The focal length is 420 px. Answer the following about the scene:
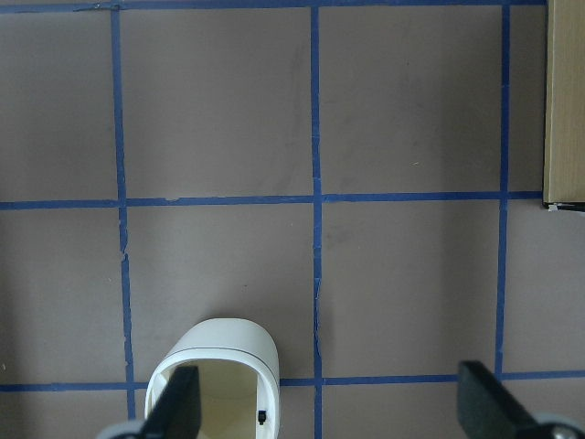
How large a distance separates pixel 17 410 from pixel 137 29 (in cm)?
51.1

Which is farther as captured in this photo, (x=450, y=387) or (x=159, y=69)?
(x=450, y=387)

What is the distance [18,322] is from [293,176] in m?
0.398

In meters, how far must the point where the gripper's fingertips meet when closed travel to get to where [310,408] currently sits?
0.439

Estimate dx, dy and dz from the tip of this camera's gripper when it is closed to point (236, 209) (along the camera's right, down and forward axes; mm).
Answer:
(-88, -69, 369)

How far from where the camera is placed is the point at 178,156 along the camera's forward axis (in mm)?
521

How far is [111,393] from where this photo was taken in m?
0.548

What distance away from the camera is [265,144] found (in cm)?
52.2

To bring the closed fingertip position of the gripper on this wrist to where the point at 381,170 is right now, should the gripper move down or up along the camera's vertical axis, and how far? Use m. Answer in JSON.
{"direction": "up", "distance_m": 0.118}

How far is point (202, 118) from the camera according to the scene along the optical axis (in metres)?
0.517

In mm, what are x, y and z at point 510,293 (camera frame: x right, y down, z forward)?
(274, 99, 544)

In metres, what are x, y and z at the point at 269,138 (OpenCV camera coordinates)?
(-0.036, -0.096, 0.521)

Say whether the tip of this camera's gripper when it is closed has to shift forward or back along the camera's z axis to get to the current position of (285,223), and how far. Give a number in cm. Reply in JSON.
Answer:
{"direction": "forward", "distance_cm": 37.2}

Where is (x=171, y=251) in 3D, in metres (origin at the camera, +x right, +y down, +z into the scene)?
(-0.160, 0.045, 0.533)

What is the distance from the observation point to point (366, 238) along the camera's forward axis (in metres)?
0.535

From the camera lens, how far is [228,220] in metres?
0.530

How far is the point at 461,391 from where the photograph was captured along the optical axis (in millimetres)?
143

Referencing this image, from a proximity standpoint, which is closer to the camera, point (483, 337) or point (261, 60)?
point (261, 60)

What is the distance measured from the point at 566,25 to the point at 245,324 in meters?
0.525

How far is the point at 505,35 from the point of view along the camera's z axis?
514 millimetres

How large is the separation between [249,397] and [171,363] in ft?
0.552

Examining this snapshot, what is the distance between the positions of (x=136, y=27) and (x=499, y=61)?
44.2 cm

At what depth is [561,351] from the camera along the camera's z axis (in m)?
0.552
